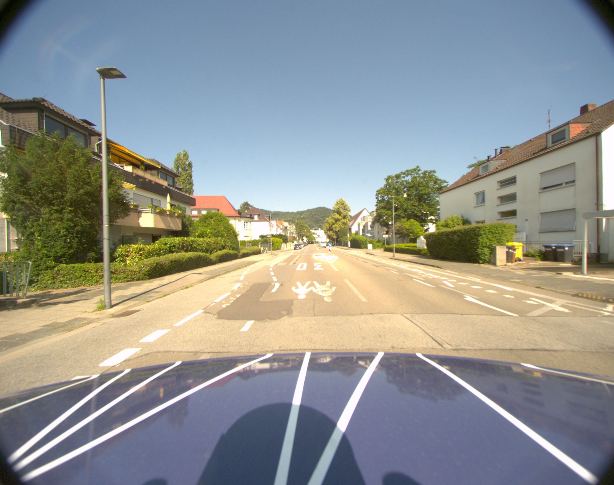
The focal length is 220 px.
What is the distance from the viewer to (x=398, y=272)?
372 inches

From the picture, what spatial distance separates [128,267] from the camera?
10.0 meters

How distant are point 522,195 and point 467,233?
7932mm

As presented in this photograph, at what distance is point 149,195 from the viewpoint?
16.6 meters

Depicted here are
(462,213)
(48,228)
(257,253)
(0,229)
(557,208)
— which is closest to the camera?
(48,228)

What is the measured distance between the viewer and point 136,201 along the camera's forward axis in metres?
15.4

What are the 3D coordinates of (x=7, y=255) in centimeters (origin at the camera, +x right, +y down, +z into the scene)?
(-1222, 44, 878)

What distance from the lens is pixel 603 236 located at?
1239cm

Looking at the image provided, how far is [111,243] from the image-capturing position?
46.0ft

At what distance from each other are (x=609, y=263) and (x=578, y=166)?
7.04 metres

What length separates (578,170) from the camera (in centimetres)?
1338

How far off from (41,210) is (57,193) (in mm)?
1079

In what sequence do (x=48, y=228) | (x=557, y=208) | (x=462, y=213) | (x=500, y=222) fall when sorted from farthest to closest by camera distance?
(x=462, y=213), (x=557, y=208), (x=500, y=222), (x=48, y=228)

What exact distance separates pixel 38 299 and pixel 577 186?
2746 cm

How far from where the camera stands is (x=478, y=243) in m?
13.1

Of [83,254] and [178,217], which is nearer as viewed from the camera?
[83,254]

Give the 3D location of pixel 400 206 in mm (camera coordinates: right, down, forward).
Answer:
(16347, -6850, 38040)

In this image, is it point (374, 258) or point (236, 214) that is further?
point (236, 214)

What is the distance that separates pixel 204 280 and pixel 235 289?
3202mm

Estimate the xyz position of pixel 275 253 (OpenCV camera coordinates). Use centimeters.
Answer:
(-521, 135, 3390)

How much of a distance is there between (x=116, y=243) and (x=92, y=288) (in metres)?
6.77

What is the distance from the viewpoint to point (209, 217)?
19984 mm
